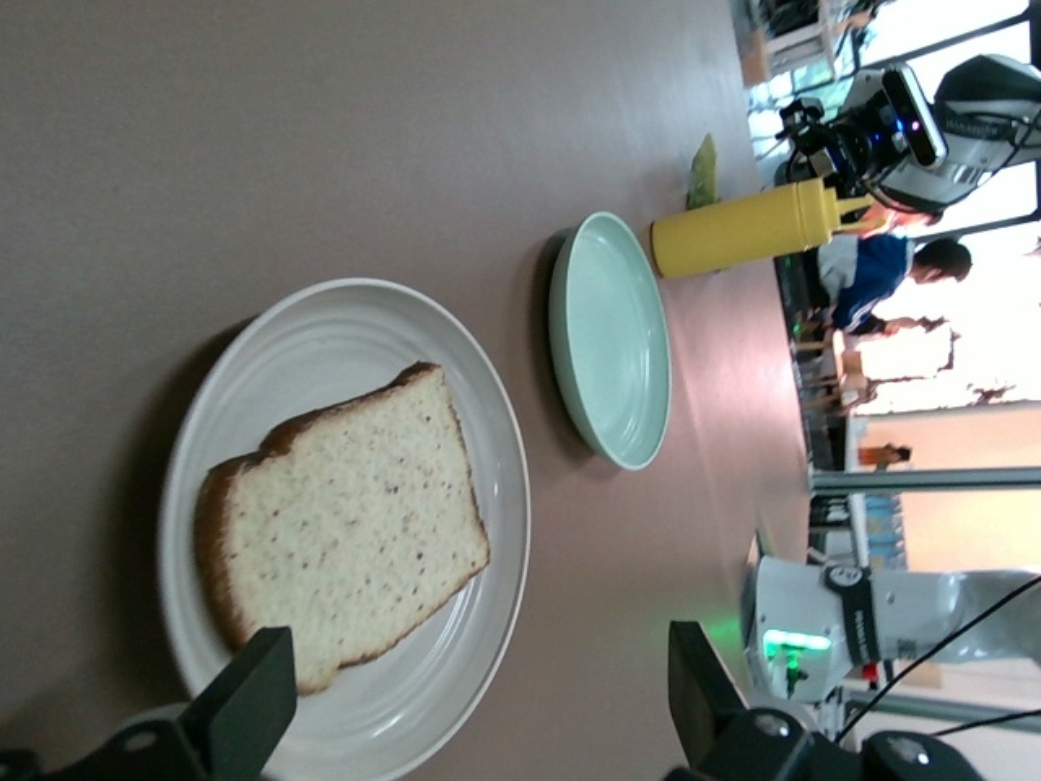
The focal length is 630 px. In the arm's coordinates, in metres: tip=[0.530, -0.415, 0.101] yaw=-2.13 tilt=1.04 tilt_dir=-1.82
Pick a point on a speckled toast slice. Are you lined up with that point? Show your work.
Speckled toast slice: at (342, 521)
Spot straight below the gripper: (262, 610)
Error right in the picture ≈ 0.034 m
Error up in the picture ≈ 0.029 m
Picture right, in the arm's axes = (cos(yaw), sin(yaw)) = (cos(-2.13), sin(-2.13)) = (-0.531, -0.848)
Picture up, in the arm's axes = (-sin(yaw), cos(yaw)) = (0.848, -0.531)
Move = error right · picture right + error up · picture up = 0.034 · (-0.531, -0.848) + 0.029 · (0.848, -0.531) = (0.007, -0.044) m
Goal = tip + move = (0.530, -0.415) + (0.007, -0.044) = (0.537, -0.459) m
Distance to move = √(0.007² + (-0.044)²) = 0.045 m
Lined up (within 0.02 m)? 0.045 ≥ 0.02, so no
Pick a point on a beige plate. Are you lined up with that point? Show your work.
Beige plate: at (326, 342)
Spot straight below the gripper: (262, 610)
Error right in the picture ≈ 0.032 m
Error up in the picture ≈ 0.102 m
Picture right, in the arm's axes = (cos(yaw), sin(yaw)) = (cos(-2.13), sin(-2.13)) = (-0.531, -0.848)
Picture up, in the arm's axes = (-sin(yaw), cos(yaw)) = (0.848, -0.531)
Move = error right · picture right + error up · picture up = 0.032 · (-0.531, -0.848) + 0.102 · (0.848, -0.531) = (0.070, -0.081) m
Goal = tip + move = (0.530, -0.415) + (0.070, -0.081) = (0.600, -0.496) m
Distance to move = √(0.070² + (-0.081)²) = 0.107 m
Lined up (within 0.02 m)? 0.107 ≥ 0.02, so no
